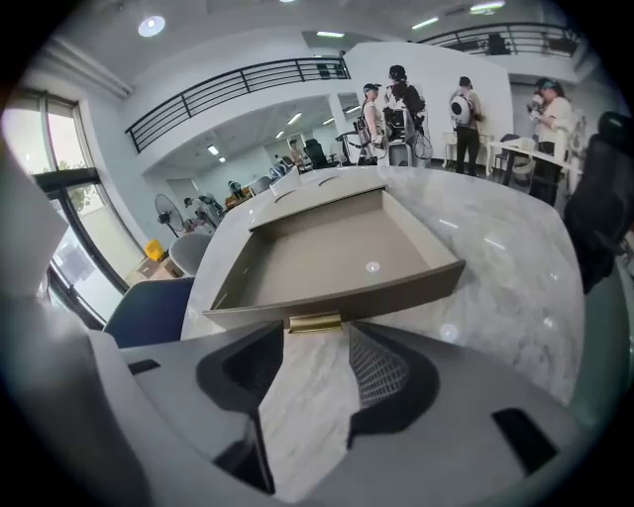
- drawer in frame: yes
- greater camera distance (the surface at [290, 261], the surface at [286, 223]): the surface at [286, 223]
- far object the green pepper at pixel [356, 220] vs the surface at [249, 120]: no green pepper in view
